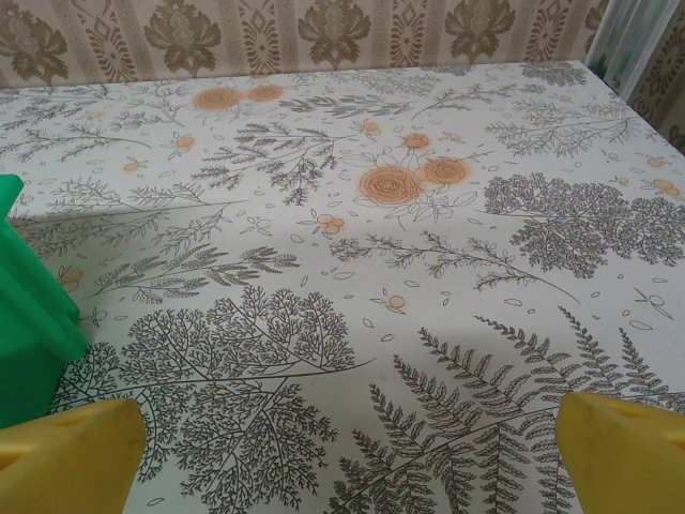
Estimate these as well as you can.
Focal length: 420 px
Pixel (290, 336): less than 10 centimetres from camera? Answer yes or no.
no
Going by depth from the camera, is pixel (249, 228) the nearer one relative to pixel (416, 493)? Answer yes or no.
no
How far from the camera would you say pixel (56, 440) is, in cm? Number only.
7.1
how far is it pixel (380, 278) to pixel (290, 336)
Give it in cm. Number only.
5.7
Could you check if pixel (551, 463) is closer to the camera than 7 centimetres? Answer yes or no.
no
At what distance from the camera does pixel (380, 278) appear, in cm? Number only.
22.3
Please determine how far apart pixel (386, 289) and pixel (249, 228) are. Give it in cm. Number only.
9.1
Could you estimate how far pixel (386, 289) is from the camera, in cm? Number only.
21.8
